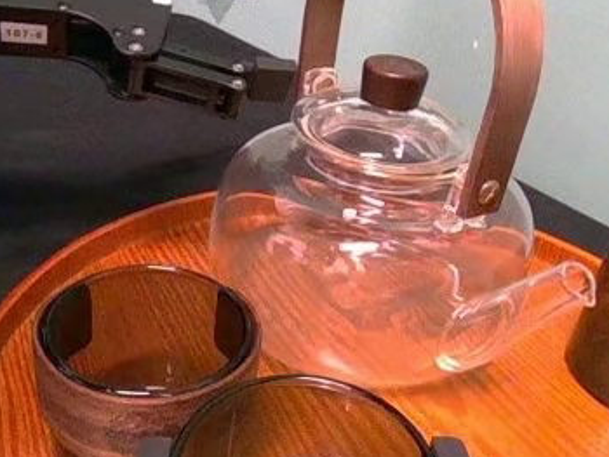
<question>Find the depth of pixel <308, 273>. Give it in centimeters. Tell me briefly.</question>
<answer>Judging by eye, pixel <308, 273> is 26.7 cm from the camera.</answer>
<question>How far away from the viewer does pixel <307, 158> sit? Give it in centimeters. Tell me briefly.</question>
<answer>Pixel <307, 158> lies at roughly 28.5 cm from the camera.</answer>
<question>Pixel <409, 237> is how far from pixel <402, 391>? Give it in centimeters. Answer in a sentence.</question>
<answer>The segment joining pixel <402, 391> and pixel <409, 237> has a length of 7.3 cm.</answer>
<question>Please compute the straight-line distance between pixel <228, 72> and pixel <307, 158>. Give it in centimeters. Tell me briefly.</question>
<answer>Pixel <228, 72> and pixel <307, 158> are 4.9 cm apart.</answer>
